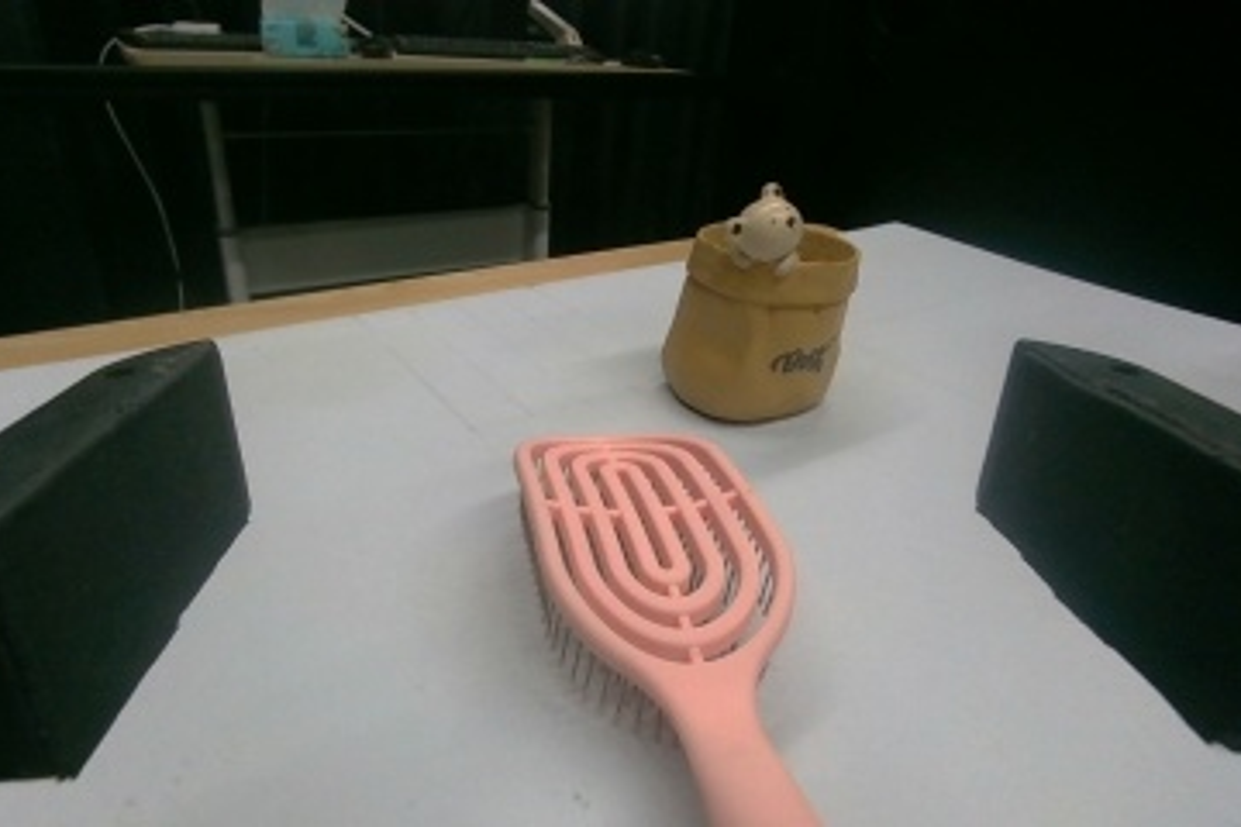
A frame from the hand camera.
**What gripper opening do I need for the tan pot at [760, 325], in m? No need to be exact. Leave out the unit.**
0.08

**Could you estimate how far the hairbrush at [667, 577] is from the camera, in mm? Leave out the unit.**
208

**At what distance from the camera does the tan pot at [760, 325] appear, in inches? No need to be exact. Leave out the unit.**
13

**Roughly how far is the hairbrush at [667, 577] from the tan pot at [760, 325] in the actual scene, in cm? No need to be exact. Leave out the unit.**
15

